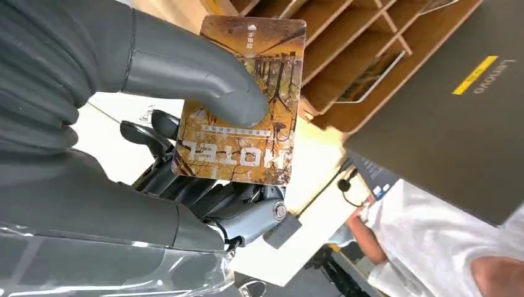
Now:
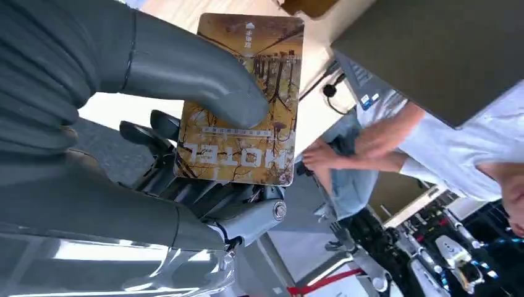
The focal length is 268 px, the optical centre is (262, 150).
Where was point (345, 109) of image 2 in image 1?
[359, 202]
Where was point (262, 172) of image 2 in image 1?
moved
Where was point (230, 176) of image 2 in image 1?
moved
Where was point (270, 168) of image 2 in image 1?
moved
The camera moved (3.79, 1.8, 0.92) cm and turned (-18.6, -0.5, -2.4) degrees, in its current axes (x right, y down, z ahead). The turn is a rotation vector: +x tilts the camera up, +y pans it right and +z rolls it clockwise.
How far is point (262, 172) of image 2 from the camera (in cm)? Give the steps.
Match in image 1: it moved, so can't triangulate
Depth by eye ≈ 11.8 cm
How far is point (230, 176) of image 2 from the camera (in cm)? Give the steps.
Match in image 1: it moved, so can't triangulate
Depth by eye ≈ 11.9 cm
